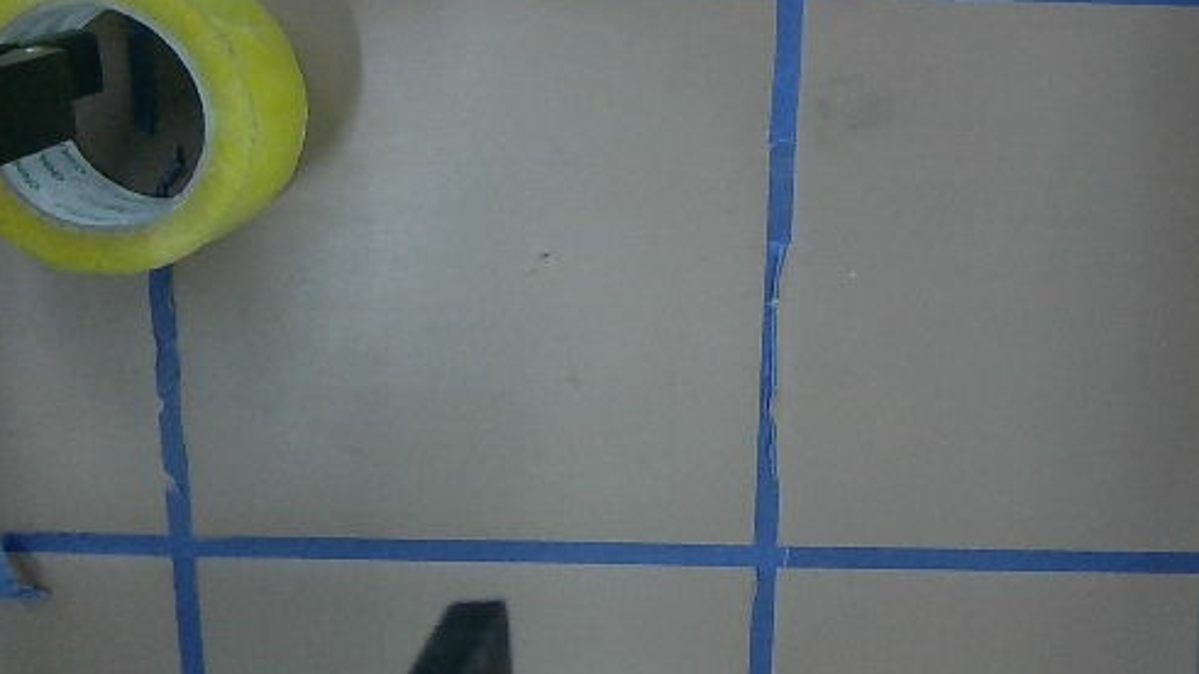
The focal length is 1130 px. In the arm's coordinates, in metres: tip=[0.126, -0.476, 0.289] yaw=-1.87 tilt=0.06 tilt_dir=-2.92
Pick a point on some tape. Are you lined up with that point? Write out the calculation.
Tape: at (52, 203)
Where the gripper would land: (779, 246)
Offset right in the image: about -0.259 m
Offset up in the image: about 0.031 m
Image right, in the arm's axes = (cos(yaw), sin(yaw)) = (cos(-1.87), sin(-1.87)) = (-0.295, -0.956)
Image up, in the arm's axes = (-sin(yaw), cos(yaw)) = (0.956, -0.295)
Move = offset right * image right + offset up * image up = -0.259 * (-0.295, -0.956) + 0.031 * (0.956, -0.295) = (0.106, 0.238) m
New position = tip + move = (0.126, -0.476) + (0.106, 0.238) = (0.232, -0.238) m
Distance to move = sqrt(0.106^2 + 0.238^2) = 0.261 m
Lined up (within 0.02 m)? 0.261 >= 0.02, so no
